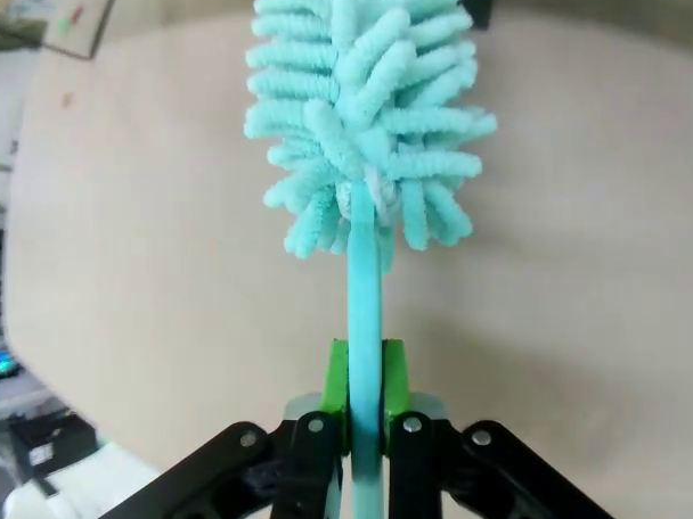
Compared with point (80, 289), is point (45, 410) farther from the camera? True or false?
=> True.
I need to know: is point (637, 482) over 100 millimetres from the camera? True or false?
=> True.
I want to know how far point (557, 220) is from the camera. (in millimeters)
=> Approximately 200 millimetres.
